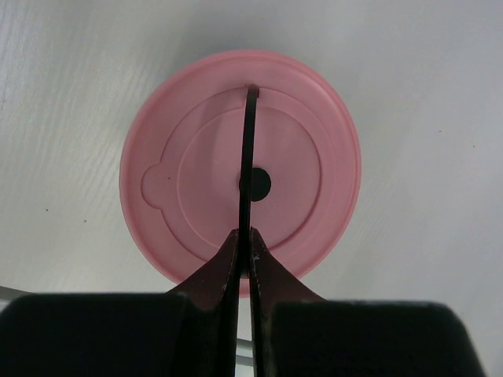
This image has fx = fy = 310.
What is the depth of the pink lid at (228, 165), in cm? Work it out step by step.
Real size ≈ 12.7 cm
Edges: (120, 170), (360, 161)
Size in pixels = √((360 - 120)² + (170 - 161)²) = 240 px
Distance from the camera = focal length · real size / size in pixels = 310 · 12.7 / 240 = 16.4 cm
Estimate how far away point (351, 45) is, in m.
0.22
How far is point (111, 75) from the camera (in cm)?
19.2
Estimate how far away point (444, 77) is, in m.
0.25
